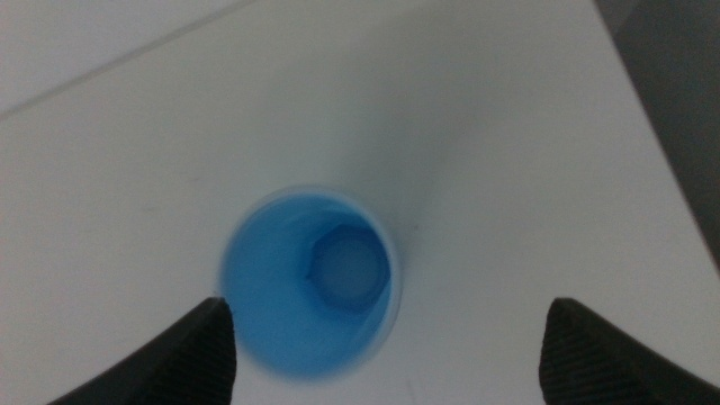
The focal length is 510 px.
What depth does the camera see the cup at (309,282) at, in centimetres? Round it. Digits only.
26
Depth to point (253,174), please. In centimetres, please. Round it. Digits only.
27
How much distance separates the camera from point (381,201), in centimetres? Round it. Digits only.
25
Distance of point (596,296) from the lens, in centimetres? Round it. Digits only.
23
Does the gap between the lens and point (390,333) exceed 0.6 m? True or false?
False
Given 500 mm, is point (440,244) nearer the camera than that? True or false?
True
